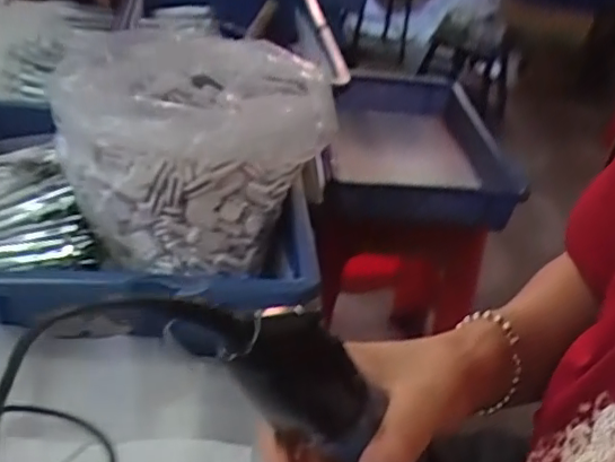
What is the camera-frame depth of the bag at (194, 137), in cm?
51.6
